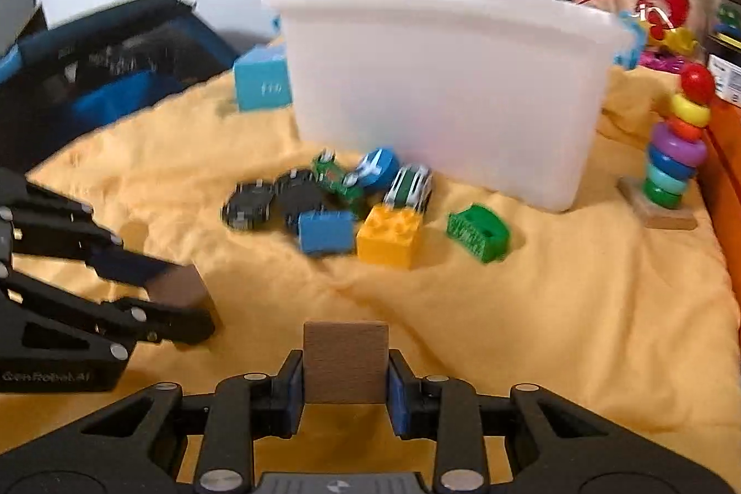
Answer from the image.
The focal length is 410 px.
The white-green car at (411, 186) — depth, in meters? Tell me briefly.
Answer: The white-green car at (411, 186) appears at a camera distance of 0.267 meters.
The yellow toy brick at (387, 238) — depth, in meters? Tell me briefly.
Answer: The yellow toy brick at (387, 238) appears at a camera distance of 0.230 meters.
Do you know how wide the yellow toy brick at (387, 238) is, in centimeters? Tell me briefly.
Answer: The yellow toy brick at (387, 238) has a width of 3.5 centimeters.
